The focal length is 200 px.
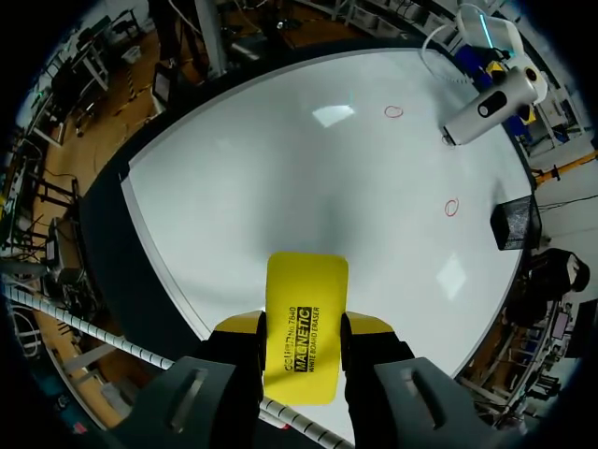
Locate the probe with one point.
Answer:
(493, 102)

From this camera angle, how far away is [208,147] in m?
0.197

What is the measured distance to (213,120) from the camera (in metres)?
0.202

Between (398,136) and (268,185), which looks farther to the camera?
(398,136)

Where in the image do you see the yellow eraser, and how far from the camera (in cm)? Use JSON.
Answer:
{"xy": [305, 323], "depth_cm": 9.6}

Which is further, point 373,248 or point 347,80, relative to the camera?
point 347,80

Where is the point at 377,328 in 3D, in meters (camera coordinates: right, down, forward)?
(0.035, 0.047, 0.079)

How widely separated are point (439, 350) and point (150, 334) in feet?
1.293

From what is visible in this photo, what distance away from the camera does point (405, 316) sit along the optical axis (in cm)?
19.8

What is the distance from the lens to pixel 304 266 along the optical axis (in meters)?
0.105

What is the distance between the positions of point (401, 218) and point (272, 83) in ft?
0.813

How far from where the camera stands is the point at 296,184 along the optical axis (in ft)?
0.666

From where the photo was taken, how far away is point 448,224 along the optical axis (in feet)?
0.728

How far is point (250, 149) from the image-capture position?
0.664 feet

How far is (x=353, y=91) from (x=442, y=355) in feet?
1.383

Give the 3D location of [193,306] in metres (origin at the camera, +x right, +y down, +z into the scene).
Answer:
(-0.117, 0.082, 0.174)

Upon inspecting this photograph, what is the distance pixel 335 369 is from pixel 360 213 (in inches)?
6.20

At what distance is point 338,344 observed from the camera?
94 millimetres

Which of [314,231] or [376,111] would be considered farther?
[376,111]
